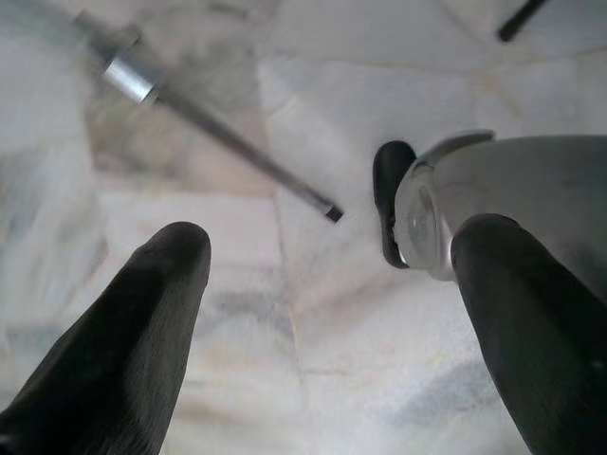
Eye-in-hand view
Estimate depth: point 136,156. 59.4 centimetres.
Estimate depth: point 225,74. 56.6 centimetres.
Estimate depth: point 349,283. 60.2 centimetres.
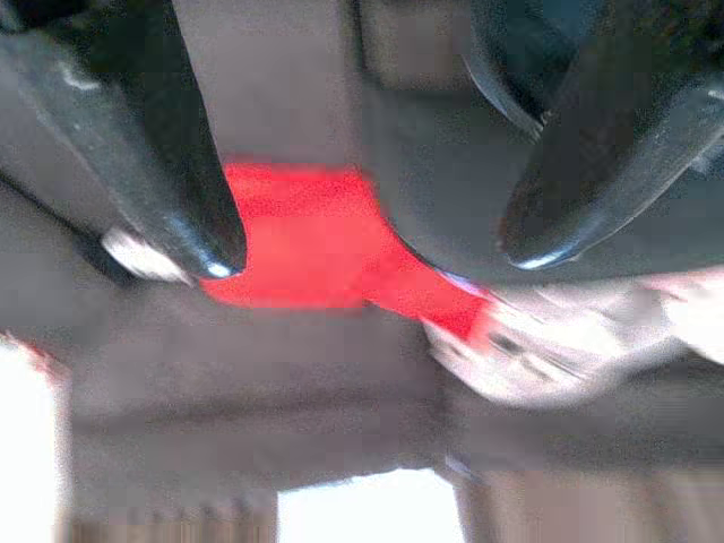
Estimate depth: point 684,154. 6.3 centimetres.
Estimate depth: point 414,419. 88.4 centimetres.
Estimate depth: point 680,155. 6.3 centimetres.
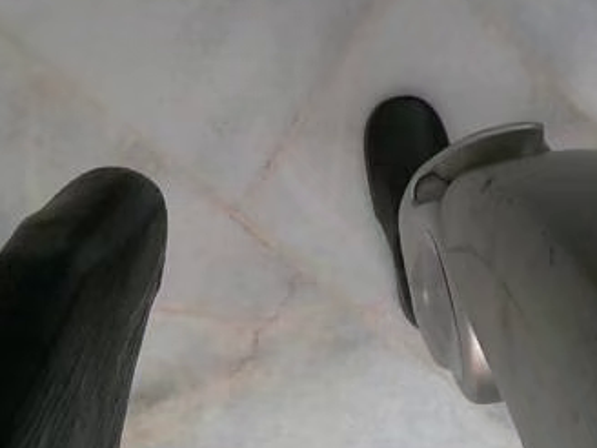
Estimate depth: point 312,119. 58.2 centimetres.
Estimate depth: point 499,314. 17.6 centimetres.
Estimate depth: point 128,346. 9.4 centimetres.
